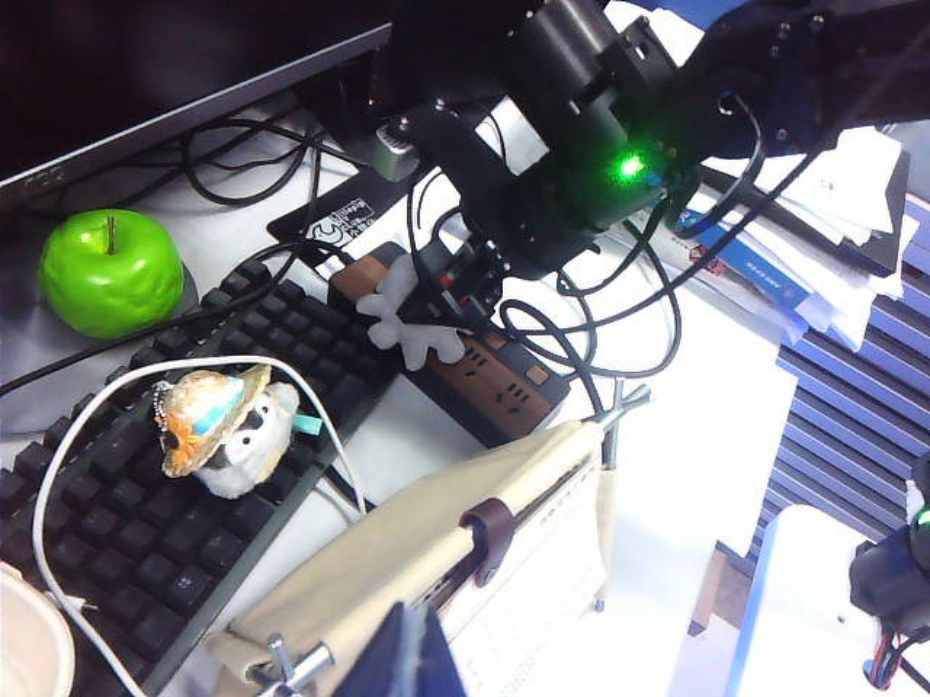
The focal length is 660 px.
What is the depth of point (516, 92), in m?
0.34
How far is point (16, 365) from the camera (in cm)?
41.6
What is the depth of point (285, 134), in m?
0.62
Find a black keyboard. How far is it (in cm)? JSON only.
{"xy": [156, 551], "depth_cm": 34.7}
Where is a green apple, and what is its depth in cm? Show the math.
Pixel: (111, 269)
Opposite edges: (86, 213), (133, 329)
Span in pixels = sqrt((133 - 86)**2 + (329 - 213)**2) = 125 px
Actual span ~ 7.7 cm
Distance = focal length * actual span / span in pixels = 660 * 7.7 / 125 = 40.7 cm
